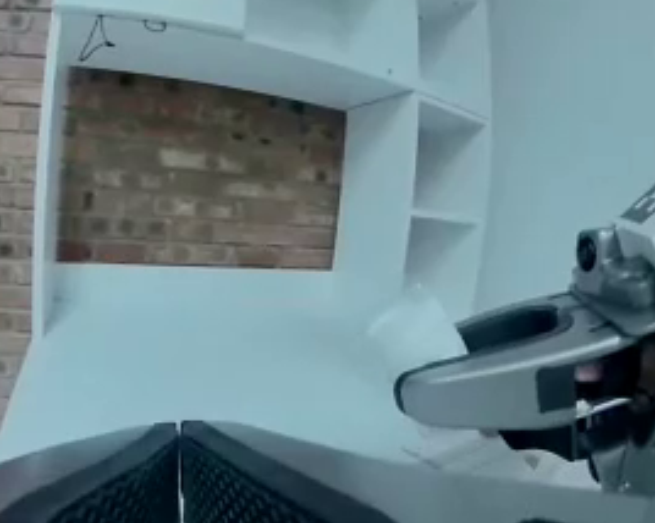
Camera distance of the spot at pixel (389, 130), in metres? About 0.856 metres.
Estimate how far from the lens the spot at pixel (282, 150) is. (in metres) About 0.960 metres.
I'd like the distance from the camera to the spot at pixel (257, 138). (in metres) About 0.912 metres.
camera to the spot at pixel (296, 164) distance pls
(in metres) About 0.995 metres.
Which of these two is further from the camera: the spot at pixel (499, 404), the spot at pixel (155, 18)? The spot at pixel (155, 18).
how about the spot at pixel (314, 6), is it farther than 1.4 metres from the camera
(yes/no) No.
